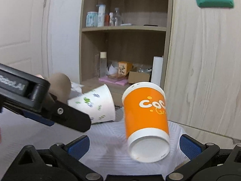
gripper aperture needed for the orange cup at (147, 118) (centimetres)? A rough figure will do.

7cm

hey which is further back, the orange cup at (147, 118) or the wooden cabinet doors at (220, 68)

the wooden cabinet doors

